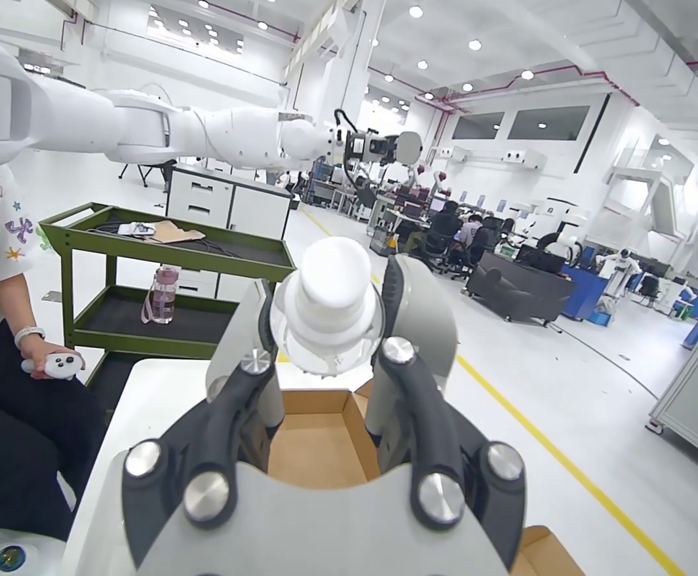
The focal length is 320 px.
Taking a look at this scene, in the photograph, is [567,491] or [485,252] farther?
[485,252]

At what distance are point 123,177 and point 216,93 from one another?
3207 mm

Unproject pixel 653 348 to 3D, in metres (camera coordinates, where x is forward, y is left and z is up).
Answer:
(4.012, -4.025, -0.810)

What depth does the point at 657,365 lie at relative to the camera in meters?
3.507

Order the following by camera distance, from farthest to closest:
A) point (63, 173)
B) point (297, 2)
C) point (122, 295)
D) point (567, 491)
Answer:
point (297, 2), point (63, 173), point (567, 491), point (122, 295)

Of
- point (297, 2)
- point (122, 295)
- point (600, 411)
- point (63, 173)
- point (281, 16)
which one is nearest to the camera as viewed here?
point (122, 295)

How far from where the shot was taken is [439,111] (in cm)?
668.4

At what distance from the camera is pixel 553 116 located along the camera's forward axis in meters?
5.628

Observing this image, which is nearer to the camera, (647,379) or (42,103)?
(42,103)

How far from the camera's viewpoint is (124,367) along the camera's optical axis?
44.32 inches

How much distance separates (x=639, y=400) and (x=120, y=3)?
9.865m

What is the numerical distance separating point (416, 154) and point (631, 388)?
342.8 cm

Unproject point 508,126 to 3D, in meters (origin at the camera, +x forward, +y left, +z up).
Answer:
(6.198, -3.215, 3.293)

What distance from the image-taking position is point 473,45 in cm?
474.0

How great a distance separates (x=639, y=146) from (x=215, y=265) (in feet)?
22.881

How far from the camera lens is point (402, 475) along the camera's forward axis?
0.063m

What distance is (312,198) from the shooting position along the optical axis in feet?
20.505

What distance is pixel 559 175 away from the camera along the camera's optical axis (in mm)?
5485

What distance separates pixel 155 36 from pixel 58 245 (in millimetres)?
7538

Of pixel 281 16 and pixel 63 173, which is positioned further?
pixel 281 16

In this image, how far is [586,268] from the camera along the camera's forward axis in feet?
13.989

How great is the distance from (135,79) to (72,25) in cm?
146.4

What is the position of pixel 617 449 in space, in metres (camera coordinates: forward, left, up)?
(1.880, -1.661, -0.999)
